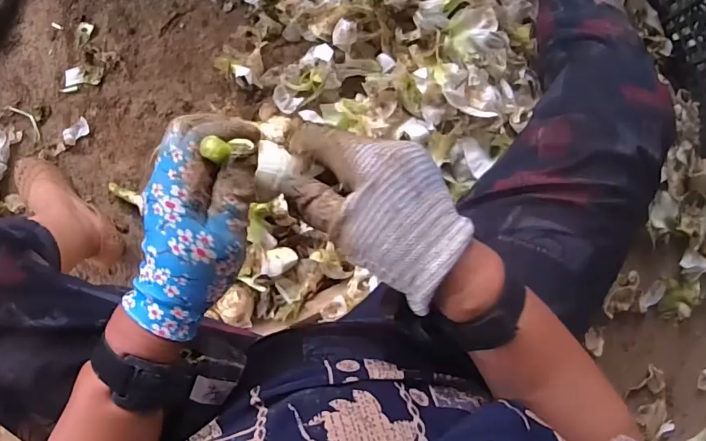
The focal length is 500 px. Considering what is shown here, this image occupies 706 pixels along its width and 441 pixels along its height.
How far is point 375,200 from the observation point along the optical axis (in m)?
0.276

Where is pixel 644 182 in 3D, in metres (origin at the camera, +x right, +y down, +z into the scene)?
(0.268, -0.039, 0.395)

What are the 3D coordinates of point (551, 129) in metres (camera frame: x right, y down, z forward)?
(0.191, -0.086, 0.441)

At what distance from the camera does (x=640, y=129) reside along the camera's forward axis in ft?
1.254

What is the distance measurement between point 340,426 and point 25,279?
0.265m

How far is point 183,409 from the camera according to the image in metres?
0.309

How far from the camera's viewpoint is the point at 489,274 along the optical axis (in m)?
0.295

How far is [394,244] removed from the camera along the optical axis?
0.910 feet

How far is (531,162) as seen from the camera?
44.5 cm

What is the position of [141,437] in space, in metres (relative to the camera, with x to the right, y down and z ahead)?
(-0.134, 0.144, 0.285)

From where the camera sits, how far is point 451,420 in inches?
11.65

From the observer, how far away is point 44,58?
0.663m

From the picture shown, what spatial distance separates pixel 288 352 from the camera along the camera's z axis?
1.120ft
